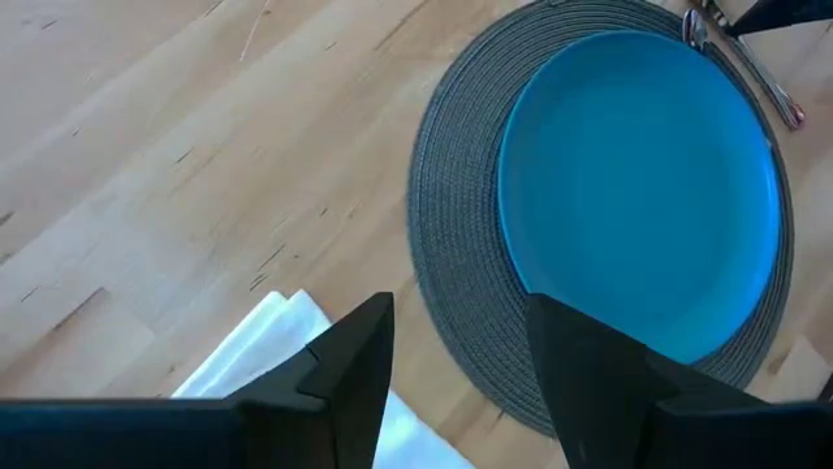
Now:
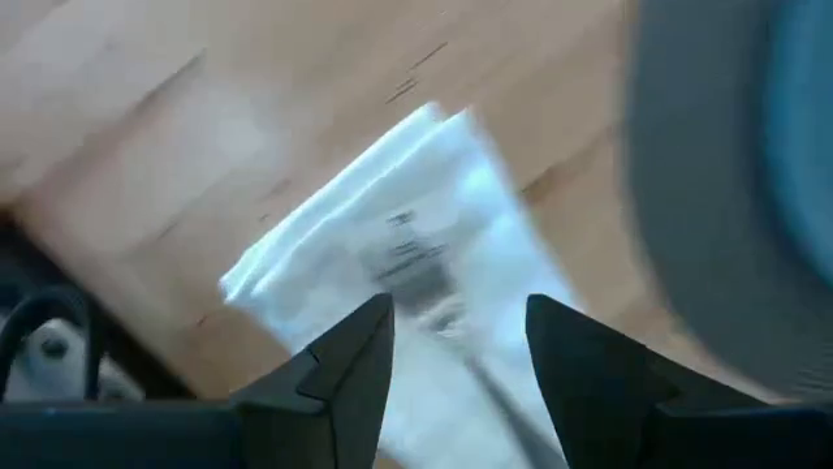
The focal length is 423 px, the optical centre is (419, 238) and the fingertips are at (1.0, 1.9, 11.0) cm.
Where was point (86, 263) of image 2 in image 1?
out of view
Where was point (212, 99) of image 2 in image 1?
[114, 320]
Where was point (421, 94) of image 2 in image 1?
[271, 283]
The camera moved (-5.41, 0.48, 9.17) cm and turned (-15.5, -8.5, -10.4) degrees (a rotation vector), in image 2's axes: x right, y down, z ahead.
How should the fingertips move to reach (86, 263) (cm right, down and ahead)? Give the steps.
In image 1: out of view, so can't triangulate
Depth by eye ≈ 19.7 cm
Right of the camera ≈ -15.8 cm
Down from the camera ≈ 1.2 cm
From the fingertips = (right, down, depth) - fingertips = (-15.8, 1.2, 19.7) - (1.0, 1.9, 11.0) = (-16.8, -0.7, 8.7) cm
Is that point where the fingertips would close? no
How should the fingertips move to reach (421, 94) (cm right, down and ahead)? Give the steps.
In image 1: (271, 283)
Lens distortion: small
Without the rotation = (271, 283) rotated by (15.5, 8.5, 10.4) degrees = (342, 147)
Disparity in x = 342 - 421 = -79 px
Pixels from centre = 342 - 419 = -77 px
Depth = (focal length * move right - pixels from centre * move ahead) / disparity = (423 * (-5.41) - (-77) * 9.17) / (-79) = (-2288.43 - (-706.09)) / (-79) = -1582.34 / (-79) = 20.0 cm
Right of the camera = (x - centre x) * depth / focal length = (421 - 419) * 20.0 / 423 = 0.1 cm
Down from the camera = (y - centre y) * depth / focal length = (94 - 238) * 20.0 / 423 = -6.8 cm
From the fingertips = (right, down, depth) - fingertips = (0.1, -6.8, 20.0) - (1.0, 1.9, 11.0) = (-0.9, -8.7, 9.0) cm
Is that point where the fingertips would close? no
